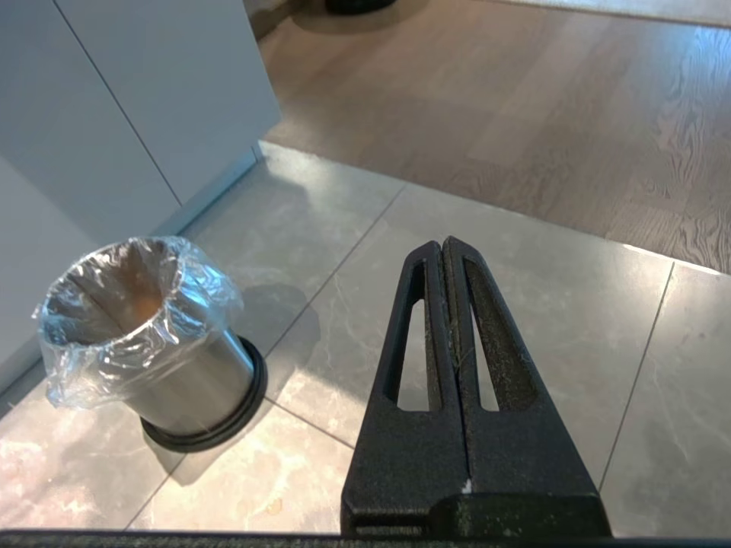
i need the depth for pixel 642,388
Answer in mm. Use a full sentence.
Relative to the camera, pixel 642,388 sits at a depth of 735 millimeters.
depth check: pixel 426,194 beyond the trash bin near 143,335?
Yes.
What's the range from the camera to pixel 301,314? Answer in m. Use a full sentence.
From the viewpoint of this photo, pixel 301,314 is 0.960 meters away.
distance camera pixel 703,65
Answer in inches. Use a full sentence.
Relative to the camera, pixel 703,65 sits at a depth of 49.1 inches.
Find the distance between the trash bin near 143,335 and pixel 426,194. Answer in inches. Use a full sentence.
The vector from the trash bin near 143,335 to pixel 426,194 has a length of 27.1 inches.
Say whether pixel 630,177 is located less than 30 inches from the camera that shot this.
No.
